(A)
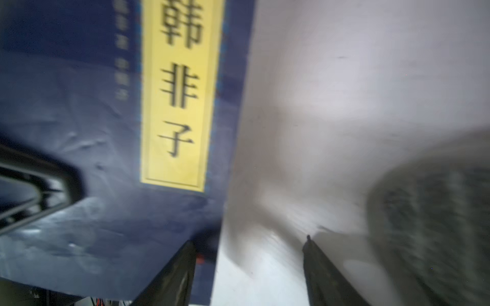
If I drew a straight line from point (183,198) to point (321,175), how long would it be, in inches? About 2.8 in.
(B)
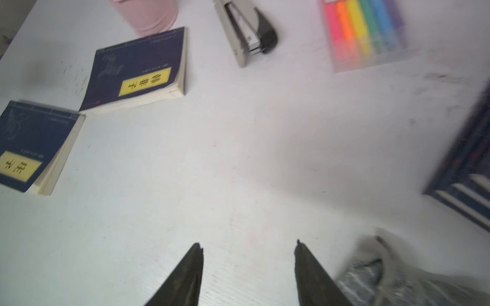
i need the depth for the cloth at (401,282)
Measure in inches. I'd say 6.4 in.
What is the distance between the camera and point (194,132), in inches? Around 9.9 in.
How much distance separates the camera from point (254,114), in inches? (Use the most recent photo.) I'd estimate 9.6 in.
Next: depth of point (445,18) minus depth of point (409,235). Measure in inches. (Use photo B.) Point (445,18) sits 2.1 in further back.
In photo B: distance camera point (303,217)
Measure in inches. Depth: 7.9 in.
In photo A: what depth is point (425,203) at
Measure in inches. 2.7 in.
